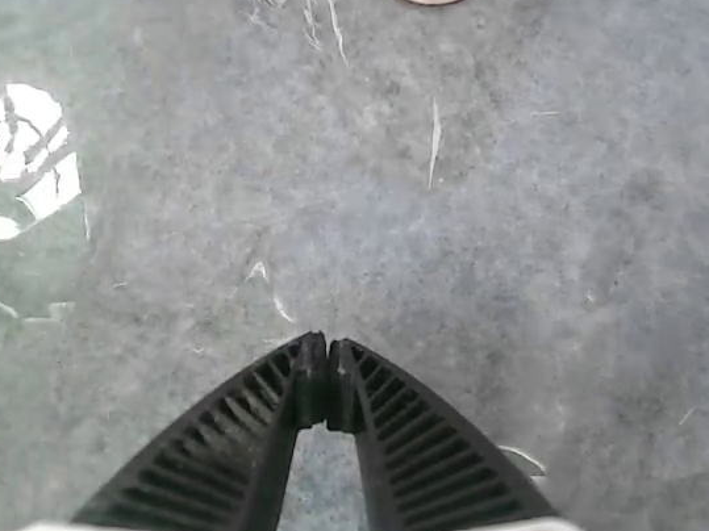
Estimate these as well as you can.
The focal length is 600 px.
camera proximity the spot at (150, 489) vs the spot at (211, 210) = spot at (150, 489)
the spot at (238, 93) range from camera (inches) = 7.4
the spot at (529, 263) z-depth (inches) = 6.3
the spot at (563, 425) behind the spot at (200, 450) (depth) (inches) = 2.1
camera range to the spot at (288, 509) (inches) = 5.9
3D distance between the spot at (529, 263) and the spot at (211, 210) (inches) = 3.6
